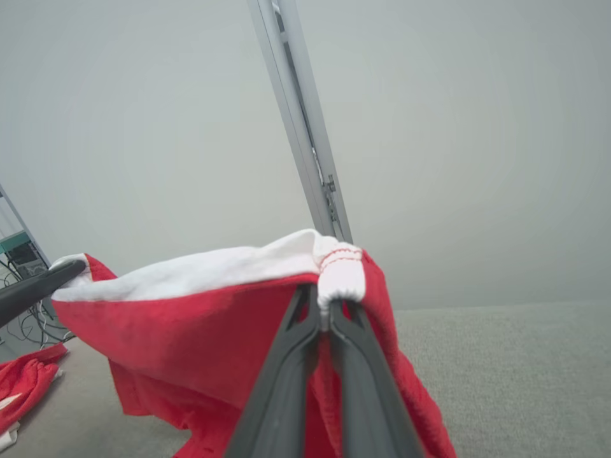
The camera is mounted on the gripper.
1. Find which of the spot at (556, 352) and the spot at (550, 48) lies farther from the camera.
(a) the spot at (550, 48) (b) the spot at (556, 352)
(a) the spot at (550, 48)
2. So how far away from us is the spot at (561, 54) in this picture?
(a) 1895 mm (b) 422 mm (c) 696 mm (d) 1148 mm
(b) 422 mm
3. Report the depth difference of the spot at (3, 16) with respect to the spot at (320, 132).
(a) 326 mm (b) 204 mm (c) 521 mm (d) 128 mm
(d) 128 mm
